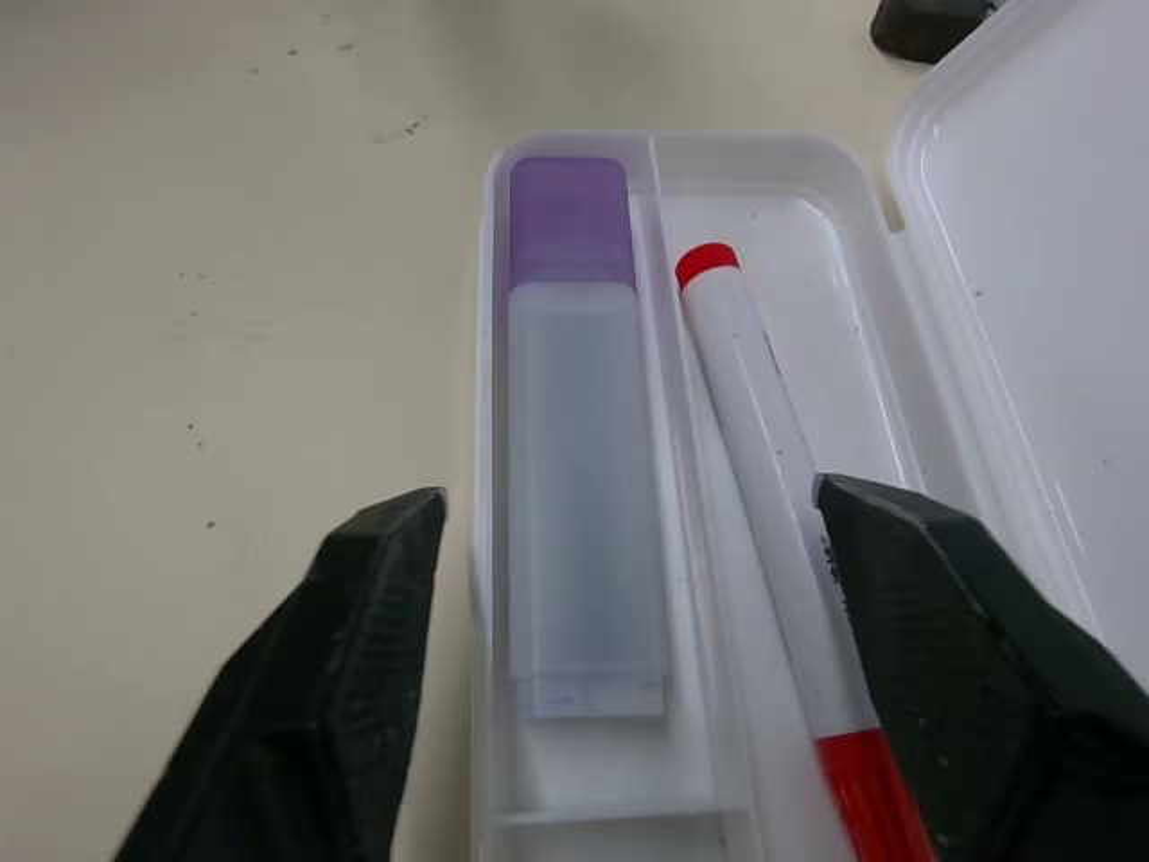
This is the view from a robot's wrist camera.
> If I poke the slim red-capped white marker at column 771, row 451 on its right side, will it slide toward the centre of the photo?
yes
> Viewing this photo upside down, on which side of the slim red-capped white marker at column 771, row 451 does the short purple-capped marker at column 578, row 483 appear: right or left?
right
